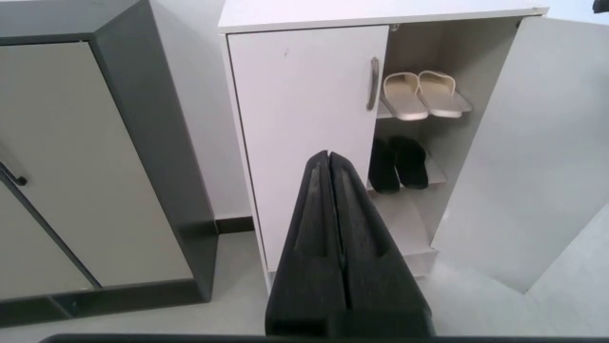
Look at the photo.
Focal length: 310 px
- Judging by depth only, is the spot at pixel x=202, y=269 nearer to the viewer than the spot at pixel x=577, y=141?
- no
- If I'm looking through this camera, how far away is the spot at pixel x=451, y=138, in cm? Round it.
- 79 centimeters
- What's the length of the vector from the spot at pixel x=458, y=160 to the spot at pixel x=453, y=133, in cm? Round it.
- 7 centimeters
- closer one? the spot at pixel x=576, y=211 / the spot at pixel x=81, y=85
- the spot at pixel x=81, y=85
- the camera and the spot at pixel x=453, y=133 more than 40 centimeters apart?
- yes
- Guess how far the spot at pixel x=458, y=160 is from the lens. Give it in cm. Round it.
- 76 centimeters
